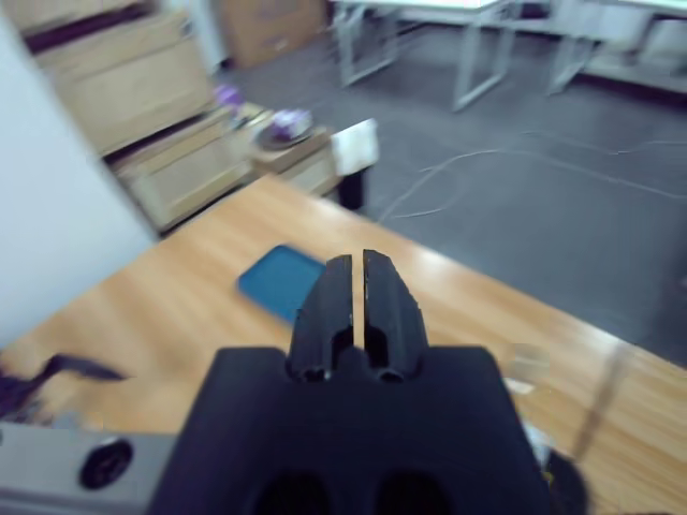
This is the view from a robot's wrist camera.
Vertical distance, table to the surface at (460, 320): 0.0 inches.
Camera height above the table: 21.6 inches.
